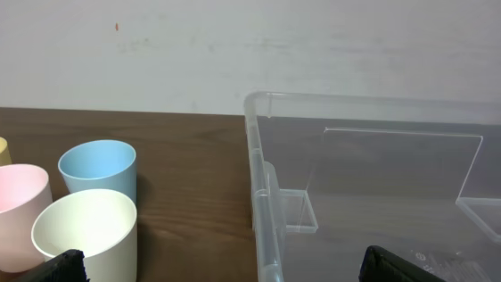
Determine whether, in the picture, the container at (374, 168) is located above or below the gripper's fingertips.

Above

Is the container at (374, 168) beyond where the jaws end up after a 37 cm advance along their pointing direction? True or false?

False

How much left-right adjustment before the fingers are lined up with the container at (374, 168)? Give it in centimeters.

right by 20.0

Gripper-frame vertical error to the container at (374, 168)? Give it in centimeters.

down by 9.7

